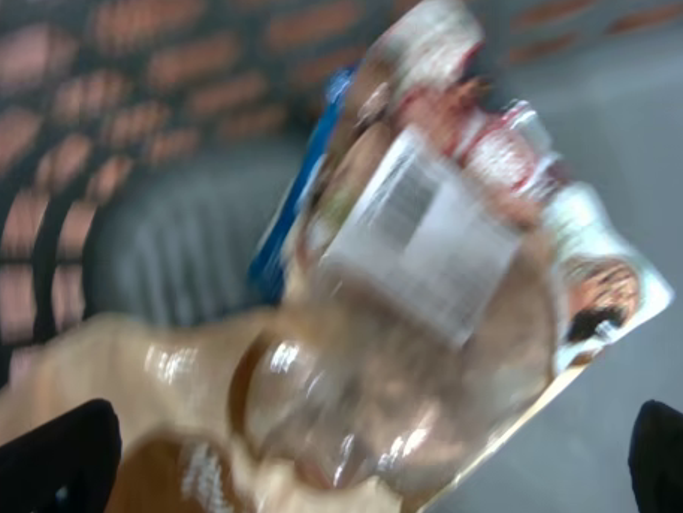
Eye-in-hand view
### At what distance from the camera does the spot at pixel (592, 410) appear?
195 mm

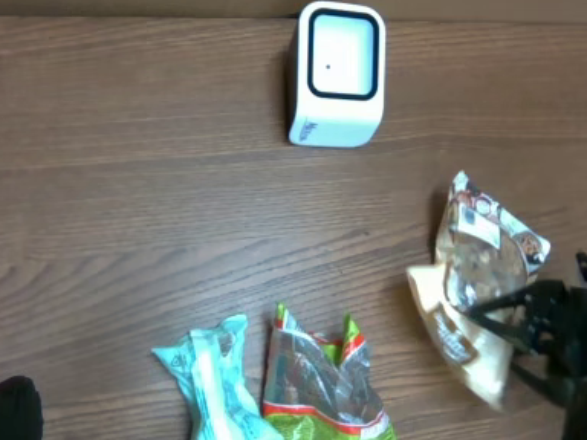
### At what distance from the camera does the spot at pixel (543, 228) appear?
580 mm

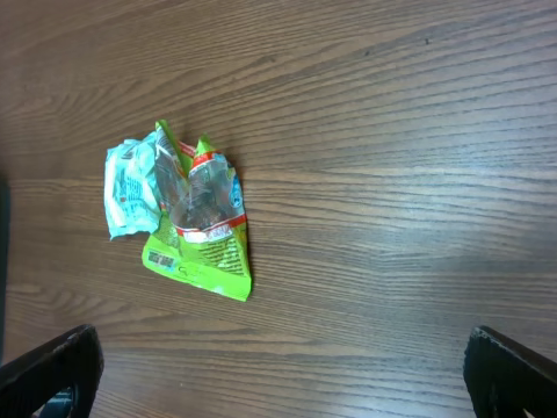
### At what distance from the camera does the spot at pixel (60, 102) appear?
550 mm

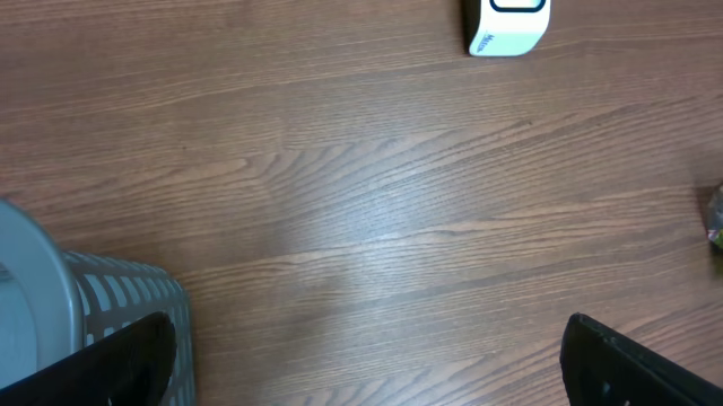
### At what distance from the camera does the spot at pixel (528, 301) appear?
461 mm

